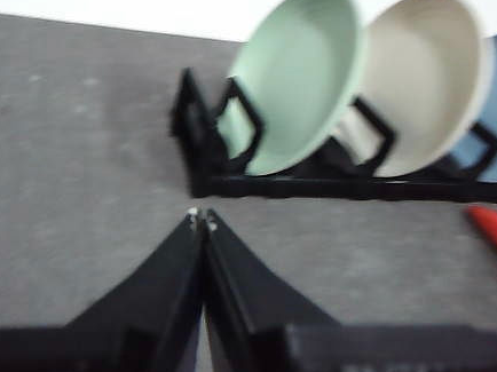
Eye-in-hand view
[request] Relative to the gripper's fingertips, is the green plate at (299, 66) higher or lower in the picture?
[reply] higher
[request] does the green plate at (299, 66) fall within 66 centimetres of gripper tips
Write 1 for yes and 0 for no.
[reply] 1
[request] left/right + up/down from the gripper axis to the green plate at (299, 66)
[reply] 10.0 centimetres right, then 6.2 centimetres down
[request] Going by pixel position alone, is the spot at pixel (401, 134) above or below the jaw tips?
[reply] above
